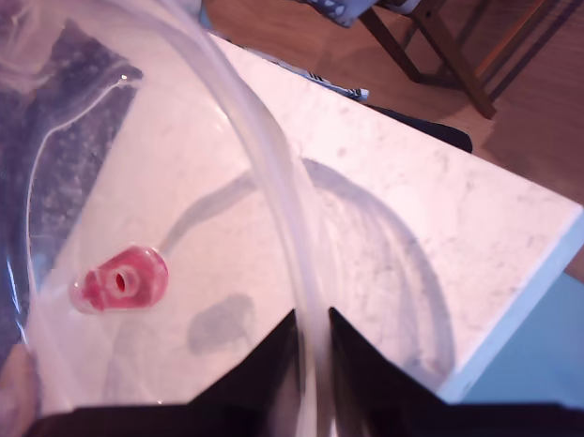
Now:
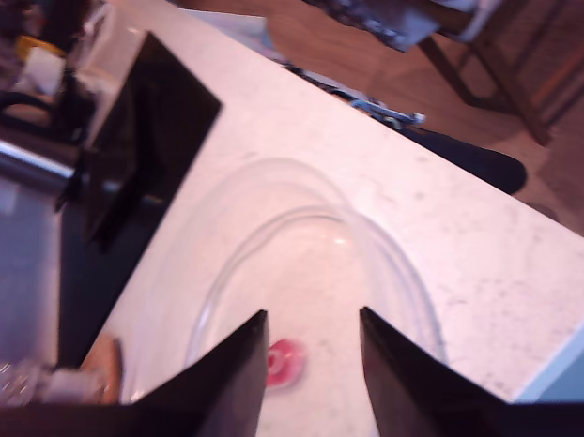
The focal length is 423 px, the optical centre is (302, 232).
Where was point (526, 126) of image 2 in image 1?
[471, 100]
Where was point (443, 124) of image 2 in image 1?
[391, 102]
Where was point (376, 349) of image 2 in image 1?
on the gripper
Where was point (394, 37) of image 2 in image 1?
[334, 7]
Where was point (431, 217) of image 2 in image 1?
[354, 174]
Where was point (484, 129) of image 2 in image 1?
[431, 106]
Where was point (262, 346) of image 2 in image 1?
on the gripper
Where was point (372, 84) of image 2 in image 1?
[319, 65]
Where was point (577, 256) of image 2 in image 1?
[516, 201]
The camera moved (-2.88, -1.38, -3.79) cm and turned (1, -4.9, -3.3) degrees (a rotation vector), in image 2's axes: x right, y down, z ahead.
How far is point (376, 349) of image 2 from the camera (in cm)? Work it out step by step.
Match in image 1: it moves with the camera, so can't triangulate
Estimated depth ≈ 10.8 cm
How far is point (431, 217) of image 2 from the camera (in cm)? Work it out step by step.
Match in image 1: (354, 174)
Lens distortion: small
Corrected for the turn = (354, 174) rotated by (-1, 4.9, 3.3) degrees = (394, 185)
Shift in x = 394 − 431 = -37 px
Pixels from centre = 394 − 302 = 92 px
Depth = (focal length × move right − pixels from centre × move ahead) ÷ shift = (423 × (-2.88) − 92 × (-3.79)) ÷ (-37) = (-1218.24 − (-348.68)) ÷ (-37) = -869.56 ÷ (-37) = 23.5 cm
